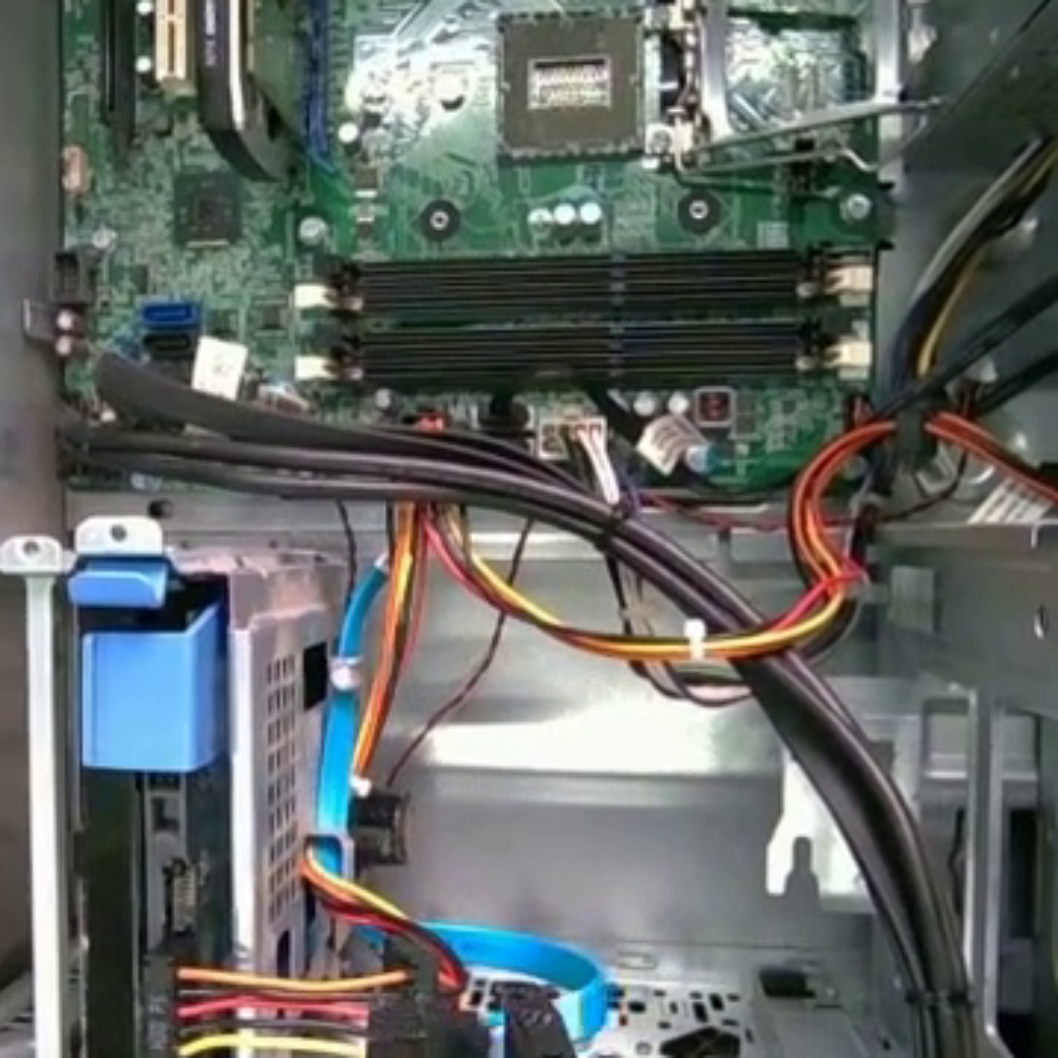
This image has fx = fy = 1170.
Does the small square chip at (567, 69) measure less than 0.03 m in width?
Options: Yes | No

No

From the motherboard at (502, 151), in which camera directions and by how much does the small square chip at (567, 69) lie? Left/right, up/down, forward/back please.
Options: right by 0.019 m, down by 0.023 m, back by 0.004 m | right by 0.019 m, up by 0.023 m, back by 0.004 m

right by 0.019 m, up by 0.023 m, back by 0.004 m

